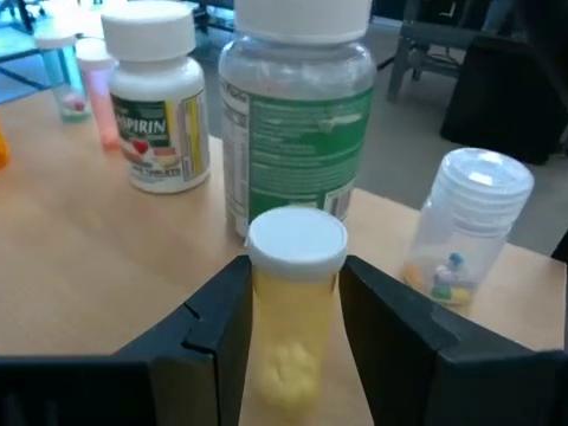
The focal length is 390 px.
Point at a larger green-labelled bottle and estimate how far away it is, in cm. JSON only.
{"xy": [295, 118], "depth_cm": 13.8}
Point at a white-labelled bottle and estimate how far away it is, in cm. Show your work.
Location: (163, 101)
Edges: (111, 104), (204, 89)
Span in the image = sqrt((204 - 111)^2 + (104 - 89)^2) = 94 px
Real span: about 4.8 cm
Depth = focal length * real span / span in the image = 390 * 4.8 / 94 = 19.9 cm
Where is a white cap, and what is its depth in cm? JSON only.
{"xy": [298, 237], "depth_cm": 10.2}
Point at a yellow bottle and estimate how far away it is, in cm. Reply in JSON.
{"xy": [295, 320], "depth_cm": 10.9}
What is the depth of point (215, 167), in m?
0.250
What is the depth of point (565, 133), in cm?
205.7
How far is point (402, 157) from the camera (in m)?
2.165
